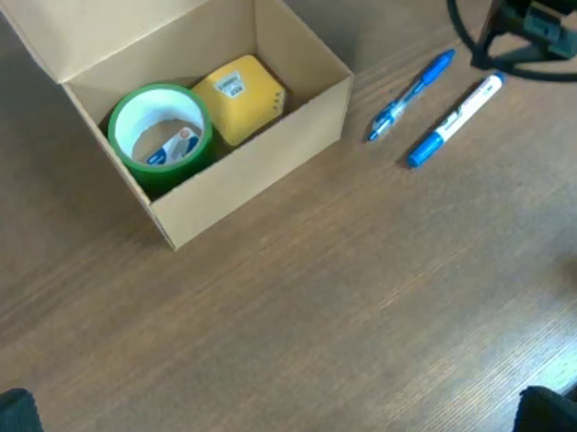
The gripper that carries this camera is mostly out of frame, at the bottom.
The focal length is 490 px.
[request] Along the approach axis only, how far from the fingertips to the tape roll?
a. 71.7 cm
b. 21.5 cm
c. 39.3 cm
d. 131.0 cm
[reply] c. 39.3 cm
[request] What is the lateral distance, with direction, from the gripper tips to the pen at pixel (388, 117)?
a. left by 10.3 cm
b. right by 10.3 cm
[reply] b. right by 10.3 cm
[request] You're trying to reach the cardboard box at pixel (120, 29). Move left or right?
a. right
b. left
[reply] b. left
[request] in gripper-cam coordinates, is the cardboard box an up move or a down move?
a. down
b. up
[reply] b. up
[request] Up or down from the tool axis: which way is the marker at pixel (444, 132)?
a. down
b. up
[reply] a. down
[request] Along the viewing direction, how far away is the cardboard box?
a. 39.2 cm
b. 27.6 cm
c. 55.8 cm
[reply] a. 39.2 cm
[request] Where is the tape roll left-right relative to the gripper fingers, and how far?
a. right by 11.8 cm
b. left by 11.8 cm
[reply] b. left by 11.8 cm
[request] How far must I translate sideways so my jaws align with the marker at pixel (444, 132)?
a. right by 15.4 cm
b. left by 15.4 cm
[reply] a. right by 15.4 cm
